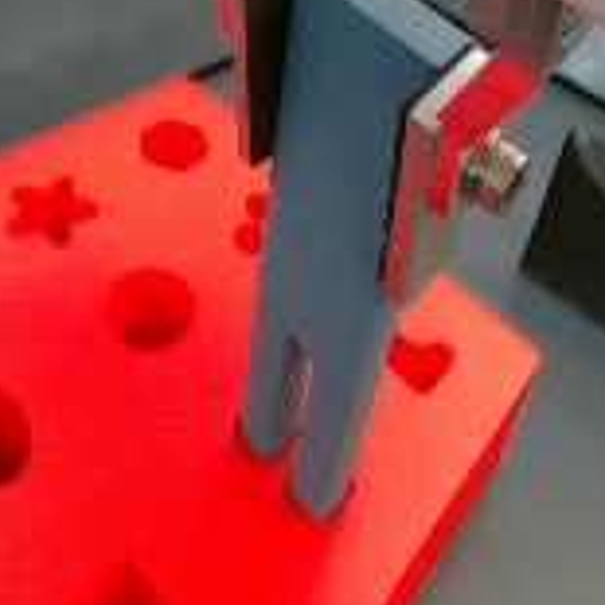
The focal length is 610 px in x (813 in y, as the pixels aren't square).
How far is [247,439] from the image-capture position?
20.5cm

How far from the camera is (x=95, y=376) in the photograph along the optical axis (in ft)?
0.708

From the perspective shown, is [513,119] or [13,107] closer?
[13,107]

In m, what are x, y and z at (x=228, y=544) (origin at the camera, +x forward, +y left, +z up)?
(0.186, 0.023, -0.056)

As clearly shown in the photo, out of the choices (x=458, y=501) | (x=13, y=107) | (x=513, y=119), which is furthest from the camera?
(x=513, y=119)

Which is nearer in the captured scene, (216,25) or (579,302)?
(579,302)

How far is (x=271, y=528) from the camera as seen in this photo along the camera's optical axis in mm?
192

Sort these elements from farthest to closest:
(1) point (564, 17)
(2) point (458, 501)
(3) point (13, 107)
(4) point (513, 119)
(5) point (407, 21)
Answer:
(4) point (513, 119) → (3) point (13, 107) → (2) point (458, 501) → (5) point (407, 21) → (1) point (564, 17)

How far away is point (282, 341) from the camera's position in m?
0.177

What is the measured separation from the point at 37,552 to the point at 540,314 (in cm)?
28.6

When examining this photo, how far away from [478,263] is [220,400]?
21.5 centimetres

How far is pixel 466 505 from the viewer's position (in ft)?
0.844

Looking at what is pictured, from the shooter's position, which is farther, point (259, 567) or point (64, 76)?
point (64, 76)

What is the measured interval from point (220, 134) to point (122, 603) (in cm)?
19.1

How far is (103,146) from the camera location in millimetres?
298

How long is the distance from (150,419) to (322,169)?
101mm

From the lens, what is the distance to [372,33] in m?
0.122

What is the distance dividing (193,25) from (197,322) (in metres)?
0.268

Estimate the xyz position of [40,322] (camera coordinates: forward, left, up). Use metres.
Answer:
(0.227, 0.097, -0.005)

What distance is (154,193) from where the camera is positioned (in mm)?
283

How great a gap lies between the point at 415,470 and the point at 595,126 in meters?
0.396

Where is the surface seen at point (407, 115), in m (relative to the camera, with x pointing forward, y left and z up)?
(0.108, -0.019, 0.025)

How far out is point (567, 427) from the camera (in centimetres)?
30.6
